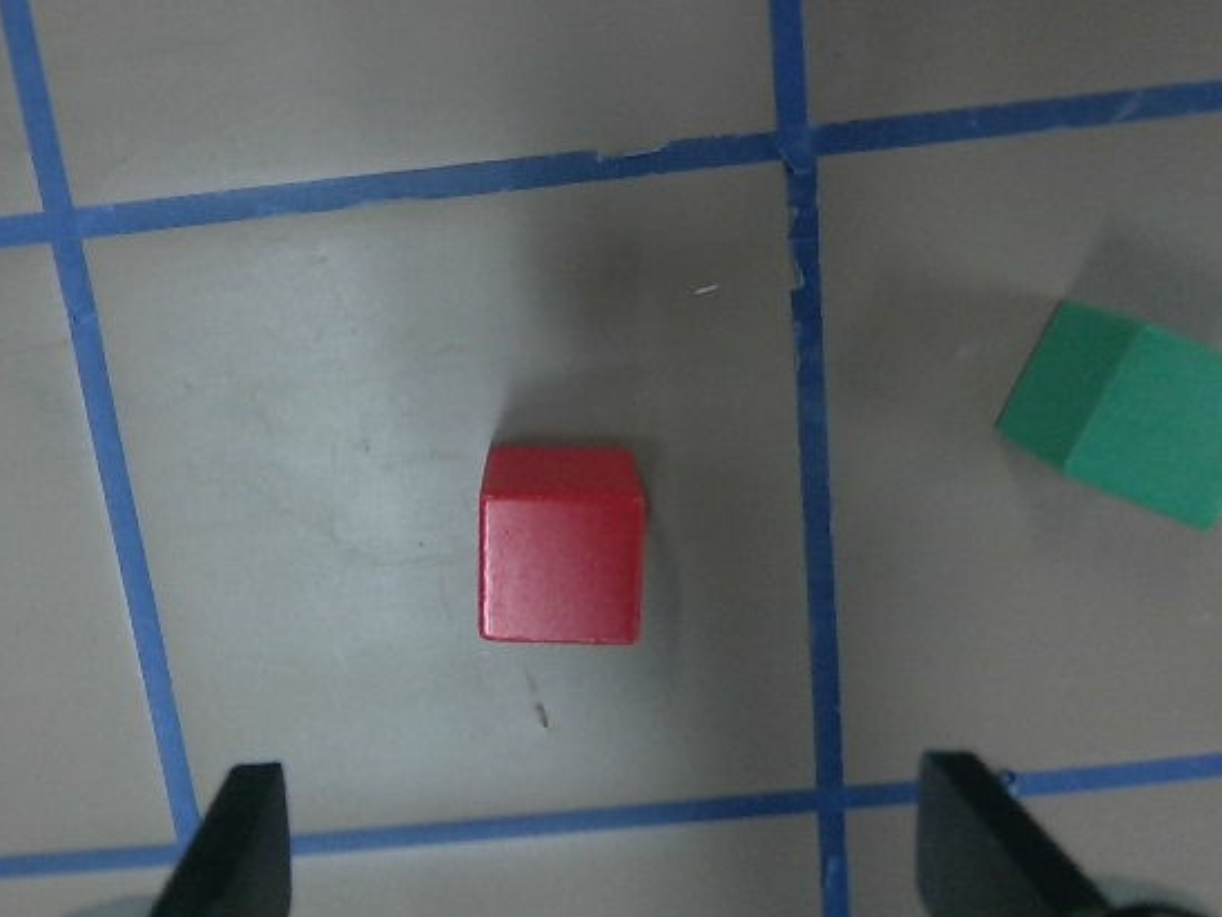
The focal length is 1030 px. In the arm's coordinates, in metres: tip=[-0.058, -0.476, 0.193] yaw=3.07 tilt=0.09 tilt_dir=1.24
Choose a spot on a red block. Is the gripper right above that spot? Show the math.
Red block: at (560, 507)
Spot straight below the gripper: (571, 505)
Gap right in the image ≈ -0.003 m
Gap up in the image ≈ 0.000 m
Image right, in the arm's axes = (cos(yaw), sin(yaw)) = (cos(3.07), sin(3.07)) = (-0.997, 0.072)
Image up, in the arm's axes = (-sin(yaw), cos(yaw)) = (-0.072, -0.997)
Move = gap right × image right + gap up × image up = -0.003 × (-0.997, 0.072) + 0.000 × (-0.072, -0.997) = (0.003, 0.000) m
New position = tip + move = (-0.058, -0.476) + (0.003, 0.000) = (-0.055, -0.476) m
Distance to move = √(0.003² + 0.000²) = 0.003 m
Lined up (within 0.02 m)? 0.003 < 0.02, so yes
